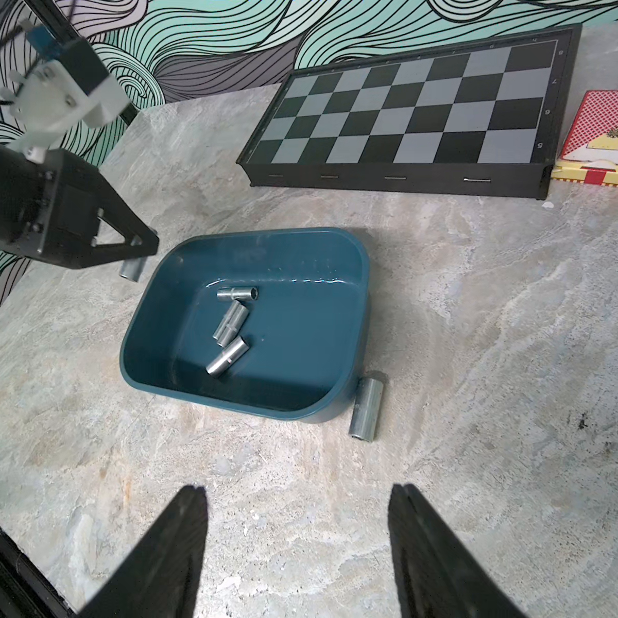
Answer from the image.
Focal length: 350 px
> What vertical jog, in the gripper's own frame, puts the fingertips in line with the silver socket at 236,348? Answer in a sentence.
Move 4.2 in down.
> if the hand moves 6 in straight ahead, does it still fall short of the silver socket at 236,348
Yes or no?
yes
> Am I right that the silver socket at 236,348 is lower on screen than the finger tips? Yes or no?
No.
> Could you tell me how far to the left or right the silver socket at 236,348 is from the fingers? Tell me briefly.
Something like 2.2 in left.
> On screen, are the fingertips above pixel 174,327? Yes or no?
No.
